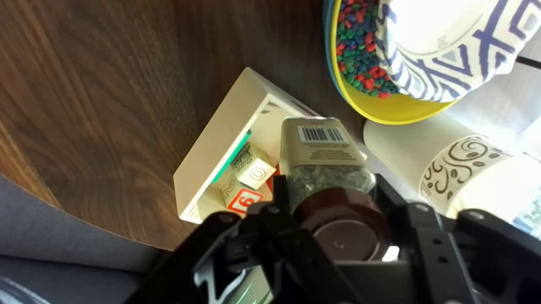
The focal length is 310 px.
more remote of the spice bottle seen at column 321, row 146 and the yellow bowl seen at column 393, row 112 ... yellow bowl
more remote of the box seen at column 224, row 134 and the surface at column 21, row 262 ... surface at column 21, row 262
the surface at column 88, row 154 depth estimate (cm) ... 27.2
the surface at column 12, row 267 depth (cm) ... 99.3
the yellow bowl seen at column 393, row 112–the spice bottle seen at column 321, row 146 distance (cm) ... 13.7
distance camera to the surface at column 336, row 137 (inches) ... 7.1
